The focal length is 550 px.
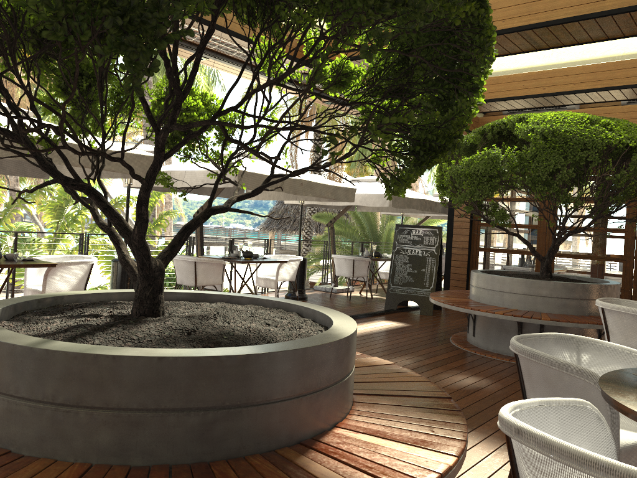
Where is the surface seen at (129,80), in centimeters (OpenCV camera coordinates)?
(-41, -32, 121)

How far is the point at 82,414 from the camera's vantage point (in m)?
1.64

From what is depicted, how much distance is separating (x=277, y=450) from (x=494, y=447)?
2.03 meters

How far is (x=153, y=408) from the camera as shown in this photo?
5.43ft

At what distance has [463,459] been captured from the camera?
76.6 inches

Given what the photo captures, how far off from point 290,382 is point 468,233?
8.50m

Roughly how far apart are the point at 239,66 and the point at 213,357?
478 centimetres

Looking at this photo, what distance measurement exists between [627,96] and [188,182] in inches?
208

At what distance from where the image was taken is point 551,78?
21.3 feet

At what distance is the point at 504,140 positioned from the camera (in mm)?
6283

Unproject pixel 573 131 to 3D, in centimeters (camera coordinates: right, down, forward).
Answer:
(243, -93, 526)

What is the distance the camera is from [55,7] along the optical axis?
1123 millimetres

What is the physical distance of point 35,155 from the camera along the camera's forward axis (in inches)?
86.2

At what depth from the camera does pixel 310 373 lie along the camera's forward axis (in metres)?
1.92

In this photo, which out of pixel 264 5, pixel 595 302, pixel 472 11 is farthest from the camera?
pixel 595 302

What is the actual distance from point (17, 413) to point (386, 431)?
1.24 meters

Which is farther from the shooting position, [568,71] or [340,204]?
[340,204]

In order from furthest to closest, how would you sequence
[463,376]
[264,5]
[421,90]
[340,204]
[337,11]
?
[340,204] > [463,376] > [264,5] > [421,90] > [337,11]

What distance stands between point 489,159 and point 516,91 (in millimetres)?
1778

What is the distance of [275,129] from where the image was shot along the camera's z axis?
1536mm

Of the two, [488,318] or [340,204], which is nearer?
[488,318]

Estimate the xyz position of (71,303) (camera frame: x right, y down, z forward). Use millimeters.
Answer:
(-1250, 379, 2789)

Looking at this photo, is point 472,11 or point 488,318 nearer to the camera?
point 472,11
